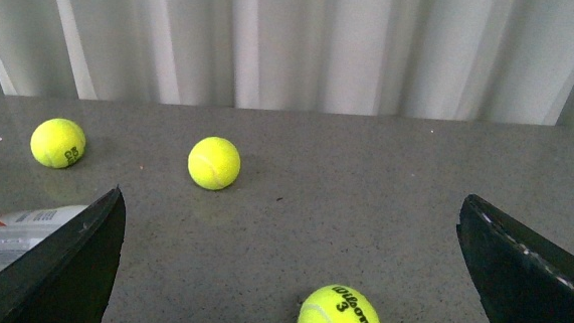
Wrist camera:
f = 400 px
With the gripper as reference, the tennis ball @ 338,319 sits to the right.
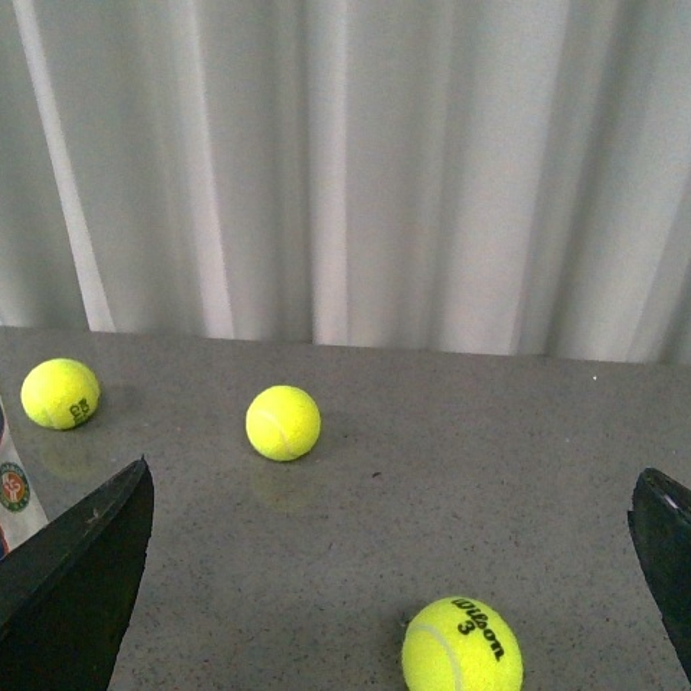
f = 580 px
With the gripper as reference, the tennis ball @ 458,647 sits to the right.
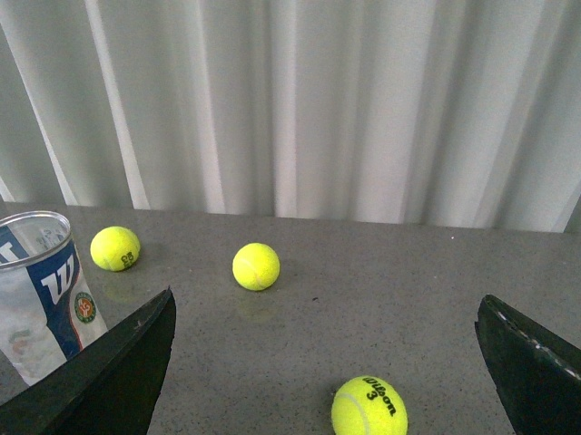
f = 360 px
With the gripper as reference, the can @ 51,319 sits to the left.
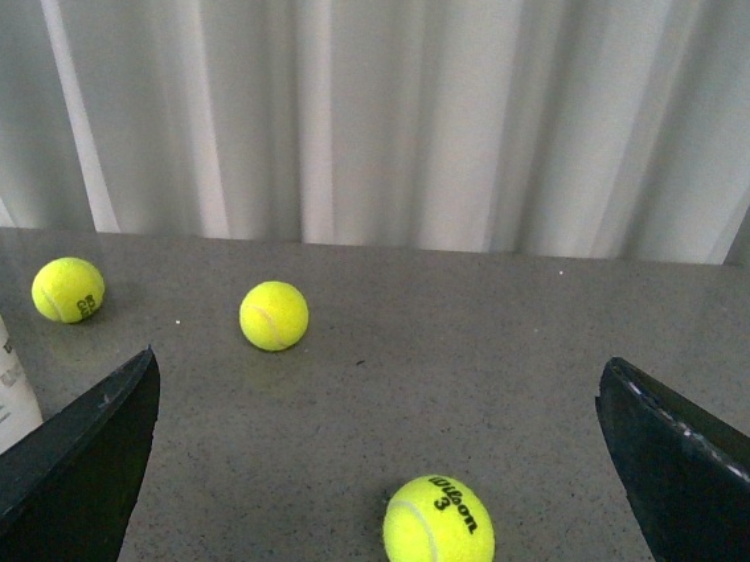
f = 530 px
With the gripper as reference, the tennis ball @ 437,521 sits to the right.
